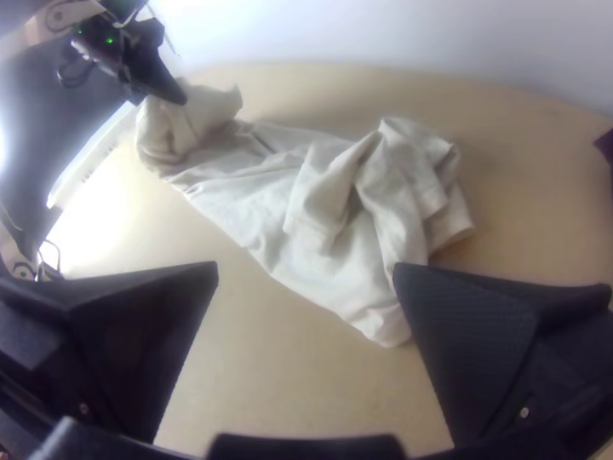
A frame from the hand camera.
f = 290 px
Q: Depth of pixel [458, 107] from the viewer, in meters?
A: I'd say 0.344 meters.
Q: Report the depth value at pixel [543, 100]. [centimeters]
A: 29.8 centimeters, roughly.
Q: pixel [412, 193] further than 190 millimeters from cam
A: yes
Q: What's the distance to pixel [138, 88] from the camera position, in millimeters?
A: It's about 286 millimeters away.
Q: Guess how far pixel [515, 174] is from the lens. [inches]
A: Roughly 10.4 inches.
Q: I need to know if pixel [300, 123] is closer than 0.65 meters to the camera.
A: yes
